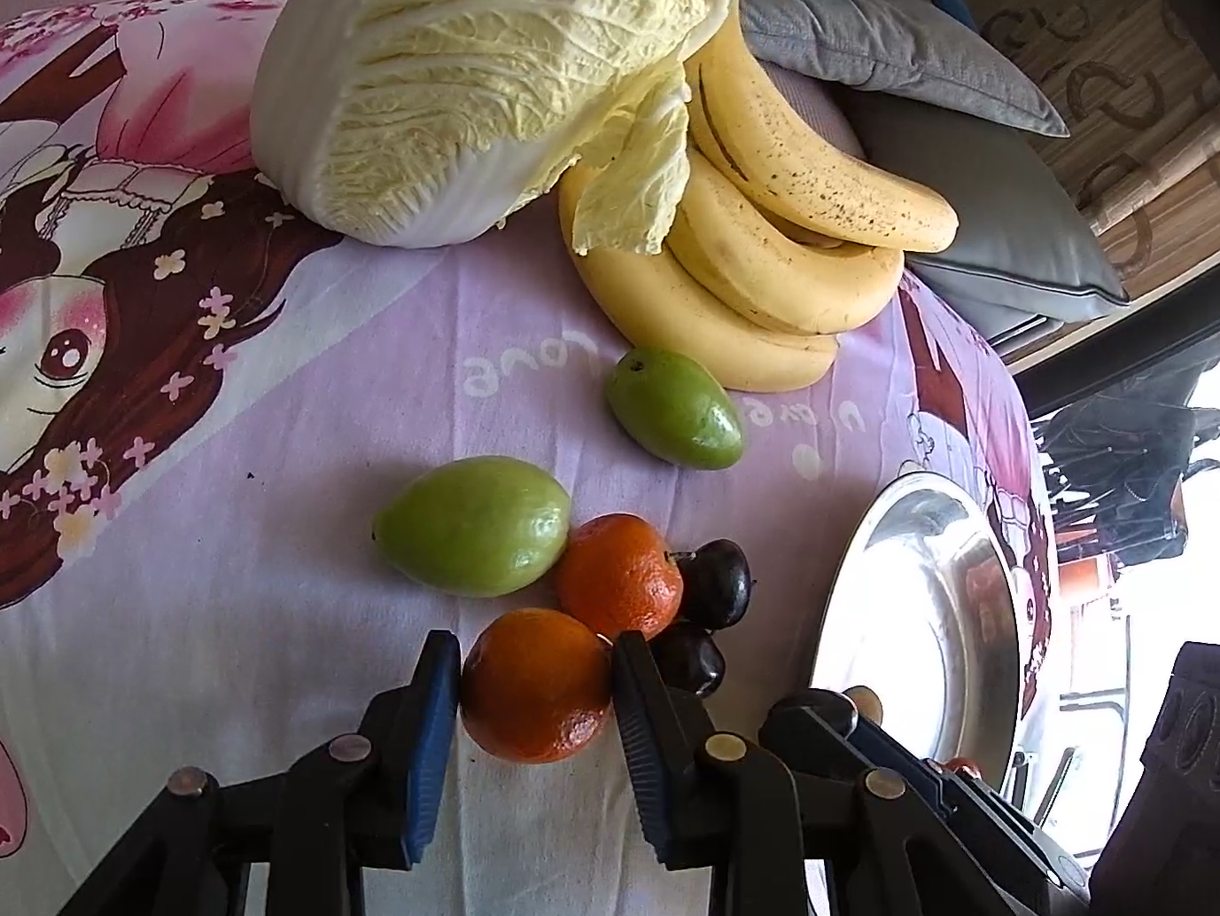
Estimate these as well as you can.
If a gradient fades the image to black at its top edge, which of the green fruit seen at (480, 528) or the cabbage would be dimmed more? the cabbage
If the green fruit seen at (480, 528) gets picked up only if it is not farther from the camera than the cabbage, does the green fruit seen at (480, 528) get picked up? no
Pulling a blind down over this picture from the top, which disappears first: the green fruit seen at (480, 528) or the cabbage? the cabbage
